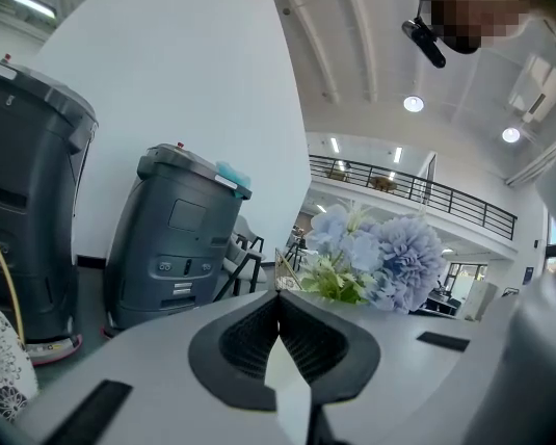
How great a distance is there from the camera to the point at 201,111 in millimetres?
1073

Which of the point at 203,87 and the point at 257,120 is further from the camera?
the point at 257,120

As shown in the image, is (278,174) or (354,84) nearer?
(278,174)

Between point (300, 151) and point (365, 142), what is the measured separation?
4988mm

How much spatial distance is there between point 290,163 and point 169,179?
2187 mm

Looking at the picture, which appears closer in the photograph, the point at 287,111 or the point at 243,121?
the point at 243,121

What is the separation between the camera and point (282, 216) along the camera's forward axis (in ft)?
9.310

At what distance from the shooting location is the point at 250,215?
2125 mm

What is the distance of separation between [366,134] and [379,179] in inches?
68.17

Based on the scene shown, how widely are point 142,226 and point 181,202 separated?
0.186 meters

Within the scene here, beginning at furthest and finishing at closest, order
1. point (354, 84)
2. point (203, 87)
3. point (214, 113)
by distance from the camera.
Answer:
point (354, 84), point (214, 113), point (203, 87)

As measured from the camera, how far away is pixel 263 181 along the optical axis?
82.05 inches

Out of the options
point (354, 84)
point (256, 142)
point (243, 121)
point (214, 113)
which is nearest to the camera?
point (214, 113)

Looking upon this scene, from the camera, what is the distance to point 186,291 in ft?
2.377

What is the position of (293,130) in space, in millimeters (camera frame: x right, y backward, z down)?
(248, -2215, -1436)

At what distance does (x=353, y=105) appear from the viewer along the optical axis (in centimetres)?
470.6

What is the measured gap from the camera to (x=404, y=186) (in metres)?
4.034

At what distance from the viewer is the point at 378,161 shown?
20.807 ft

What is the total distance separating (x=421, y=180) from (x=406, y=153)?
204.8cm

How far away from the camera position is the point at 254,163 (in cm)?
182.1

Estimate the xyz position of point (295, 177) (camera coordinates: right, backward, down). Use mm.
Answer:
(321, -2757, -818)

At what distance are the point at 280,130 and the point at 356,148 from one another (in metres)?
5.946

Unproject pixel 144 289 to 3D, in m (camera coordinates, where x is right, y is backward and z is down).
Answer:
(-0.579, -0.540, 0.303)
